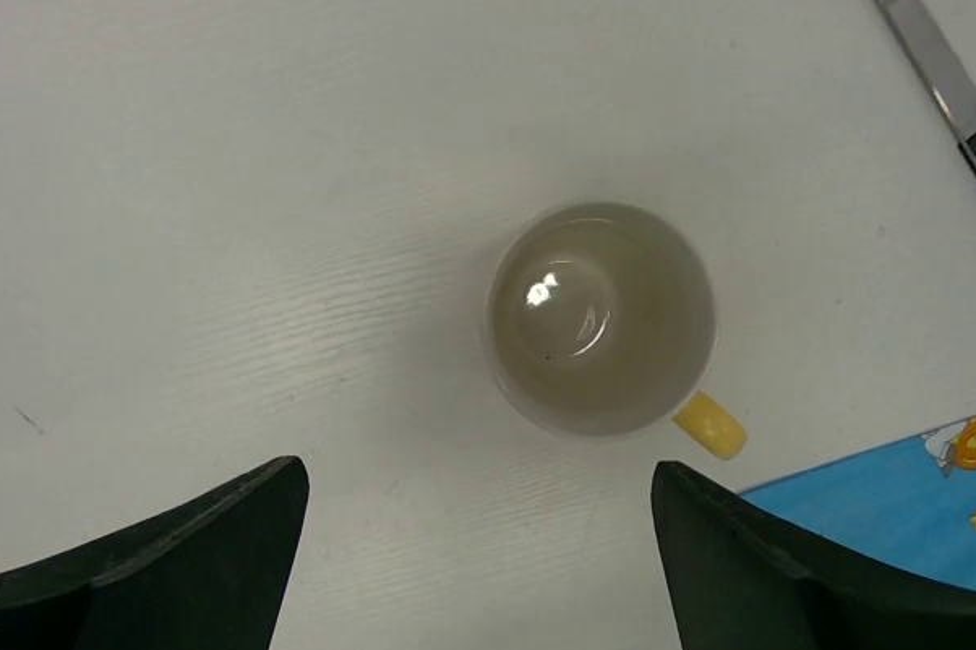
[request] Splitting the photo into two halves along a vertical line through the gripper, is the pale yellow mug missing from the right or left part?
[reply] left
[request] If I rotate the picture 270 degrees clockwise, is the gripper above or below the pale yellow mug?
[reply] below
